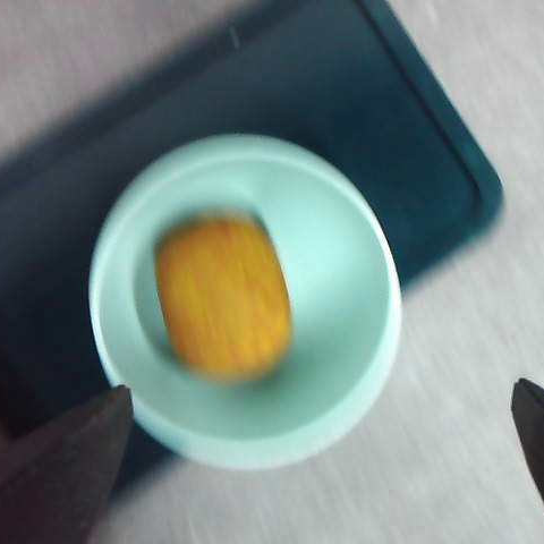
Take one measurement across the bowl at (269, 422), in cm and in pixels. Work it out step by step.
True size: about 12.3 cm
Edges: (96, 345), (391, 258)
Size in the image = sqrt((391 - 96)^2 + (345 - 258)^2) = 308 px
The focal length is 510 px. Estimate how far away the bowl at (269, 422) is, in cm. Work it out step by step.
Distance from the camera = focal length * true size / size in the image = 510 * 12.3 / 308 = 20.4 cm
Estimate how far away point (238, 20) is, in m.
0.27
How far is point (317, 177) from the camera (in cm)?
21.9
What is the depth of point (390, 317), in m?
0.22
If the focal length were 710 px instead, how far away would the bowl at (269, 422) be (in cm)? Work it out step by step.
Distance from the camera = focal length * true size / size in the image = 710 * 12.3 / 308 = 28.4 cm
